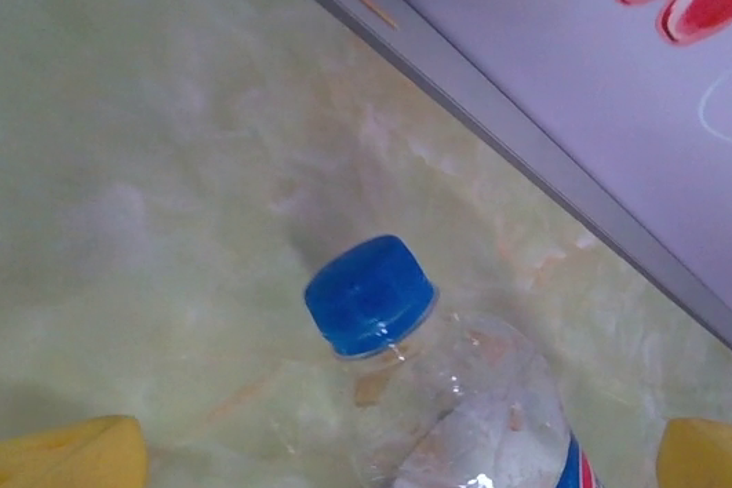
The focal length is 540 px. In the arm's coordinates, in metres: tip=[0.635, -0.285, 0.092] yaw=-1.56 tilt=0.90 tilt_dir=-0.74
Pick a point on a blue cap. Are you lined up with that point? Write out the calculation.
Blue cap: pixel (367, 295)
Spot straight below the gripper: (245, 370)
Offset right in the picture ≈ 0.013 m
Offset up in the picture ≈ 0.020 m
Picture right, in the arm's axes = (cos(yaw), sin(yaw)) = (cos(-1.56), sin(-1.56)) = (0.011, -1.000)
Picture up, in the arm's axes = (-sin(yaw), cos(yaw)) = (1.000, 0.011)
Move = offset right · picture right + offset up · picture up = 0.013 · (0.011, -1.000) + 0.020 · (1.000, 0.011) = (0.020, -0.013) m
Target = tip + move = (0.635, -0.285) + (0.020, -0.013) = (0.655, -0.298) m
Distance to move = √(0.020² + (-0.013)²) = 0.024 m
Lined up (within 0.02 m)? 0.024 ≥ 0.02, so no
